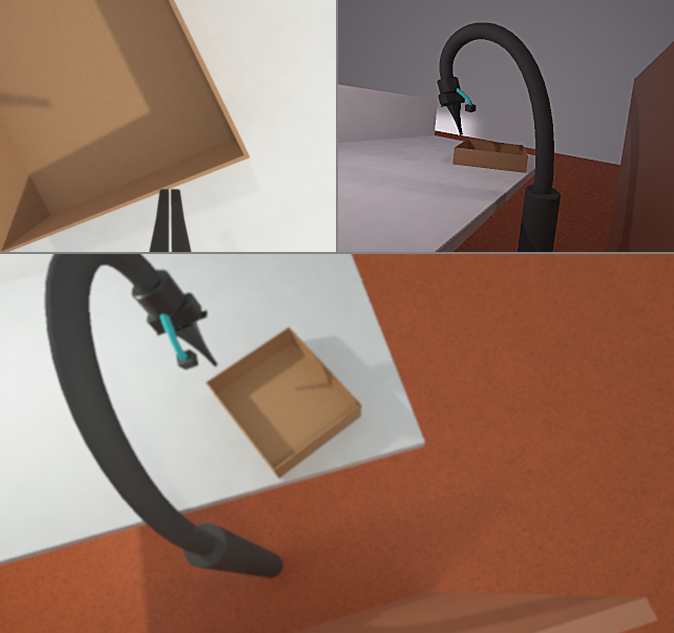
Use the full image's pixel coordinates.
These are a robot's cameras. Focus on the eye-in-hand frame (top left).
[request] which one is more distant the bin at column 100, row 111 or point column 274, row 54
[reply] The bin at column 100, row 111.
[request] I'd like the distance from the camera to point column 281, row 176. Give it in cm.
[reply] Roughly 18.7 cm.
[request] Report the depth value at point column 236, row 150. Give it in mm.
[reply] Roughly 149 mm.
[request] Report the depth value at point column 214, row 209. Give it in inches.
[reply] Roughly 8.1 in.
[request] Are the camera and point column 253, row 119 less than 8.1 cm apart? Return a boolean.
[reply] False
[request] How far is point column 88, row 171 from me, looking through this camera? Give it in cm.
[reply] Roughly 23.0 cm.
